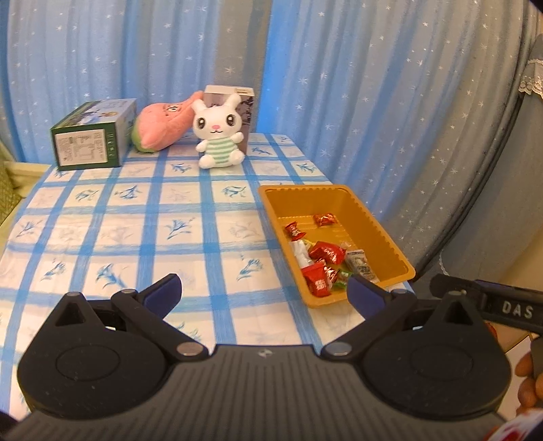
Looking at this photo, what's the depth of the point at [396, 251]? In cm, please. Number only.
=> 41.6
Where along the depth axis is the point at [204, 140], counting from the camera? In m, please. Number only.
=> 0.608
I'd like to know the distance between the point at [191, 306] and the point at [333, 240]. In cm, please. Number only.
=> 30.7
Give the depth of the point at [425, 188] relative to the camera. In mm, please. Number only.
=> 1102
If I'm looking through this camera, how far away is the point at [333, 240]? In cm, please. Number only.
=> 51.1
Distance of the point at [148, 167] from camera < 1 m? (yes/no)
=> Yes
